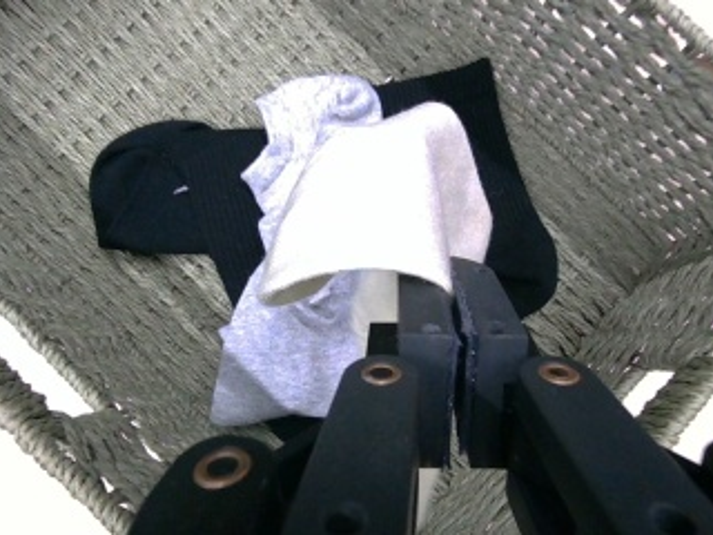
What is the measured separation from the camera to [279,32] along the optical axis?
0.950 feet

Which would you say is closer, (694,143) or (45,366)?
(694,143)

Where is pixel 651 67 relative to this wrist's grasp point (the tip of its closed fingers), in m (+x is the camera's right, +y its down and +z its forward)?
(0.102, -0.088, 0.076)

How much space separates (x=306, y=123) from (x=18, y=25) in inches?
7.10

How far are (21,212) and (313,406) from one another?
19.3 cm

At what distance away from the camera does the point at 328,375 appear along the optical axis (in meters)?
0.248

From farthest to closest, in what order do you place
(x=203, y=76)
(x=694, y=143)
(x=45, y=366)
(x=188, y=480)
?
(x=203, y=76) → (x=45, y=366) → (x=694, y=143) → (x=188, y=480)

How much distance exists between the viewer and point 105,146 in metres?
0.270

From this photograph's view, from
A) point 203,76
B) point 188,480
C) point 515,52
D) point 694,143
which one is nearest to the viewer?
point 188,480

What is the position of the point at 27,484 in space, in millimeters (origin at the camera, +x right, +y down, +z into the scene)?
(-173, 115, 270)

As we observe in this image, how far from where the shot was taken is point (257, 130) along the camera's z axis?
270 mm

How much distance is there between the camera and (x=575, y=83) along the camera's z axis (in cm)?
22.8

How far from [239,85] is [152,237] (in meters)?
0.100

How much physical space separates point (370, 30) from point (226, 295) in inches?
6.96

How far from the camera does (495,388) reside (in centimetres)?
7.7

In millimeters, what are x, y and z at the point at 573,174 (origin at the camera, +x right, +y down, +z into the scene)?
(128, -55, 275)

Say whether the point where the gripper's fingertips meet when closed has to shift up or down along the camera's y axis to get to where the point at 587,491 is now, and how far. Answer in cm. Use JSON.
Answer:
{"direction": "down", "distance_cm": 1.7}

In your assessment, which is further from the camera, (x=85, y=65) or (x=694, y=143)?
(x=85, y=65)

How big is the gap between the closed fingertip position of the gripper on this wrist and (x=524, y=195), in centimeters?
18.3

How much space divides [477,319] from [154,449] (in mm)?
170

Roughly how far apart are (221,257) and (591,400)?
22.9 cm

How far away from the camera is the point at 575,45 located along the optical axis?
210 millimetres

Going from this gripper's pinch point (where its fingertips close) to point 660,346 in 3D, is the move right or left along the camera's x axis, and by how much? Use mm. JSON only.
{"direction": "right", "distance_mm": 109}

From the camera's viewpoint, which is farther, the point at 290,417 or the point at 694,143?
the point at 290,417

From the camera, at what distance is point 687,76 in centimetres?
17.7

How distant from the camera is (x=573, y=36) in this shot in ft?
0.682

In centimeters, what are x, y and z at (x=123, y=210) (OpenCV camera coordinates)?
(-12.2, -3.0, 26.5)
